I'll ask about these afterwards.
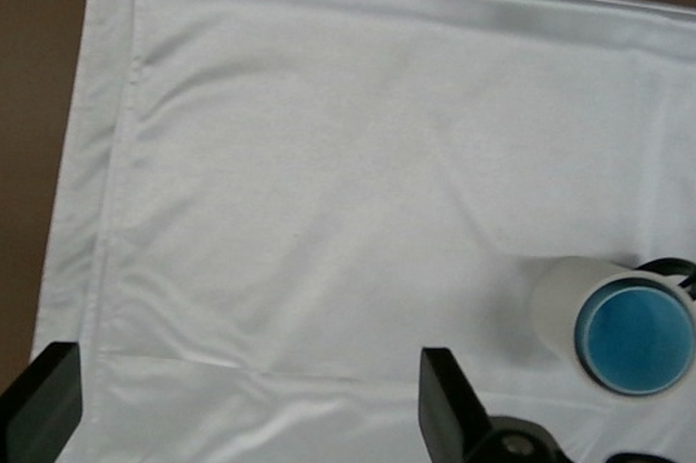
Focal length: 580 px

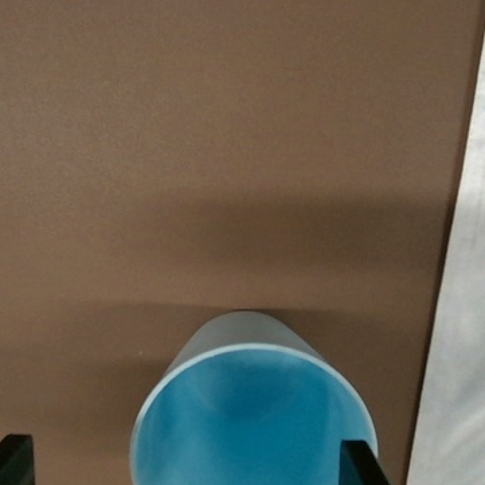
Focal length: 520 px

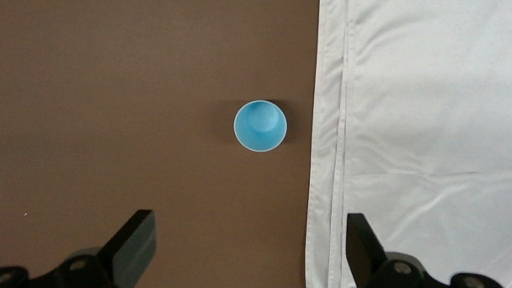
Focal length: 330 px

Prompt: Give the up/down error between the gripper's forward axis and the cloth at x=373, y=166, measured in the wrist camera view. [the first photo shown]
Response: Go 0.9 in up.

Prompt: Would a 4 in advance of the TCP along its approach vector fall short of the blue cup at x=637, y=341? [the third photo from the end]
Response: yes

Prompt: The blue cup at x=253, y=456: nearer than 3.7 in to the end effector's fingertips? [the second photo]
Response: yes

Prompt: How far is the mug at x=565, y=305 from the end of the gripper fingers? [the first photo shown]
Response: roughly 13.7 in

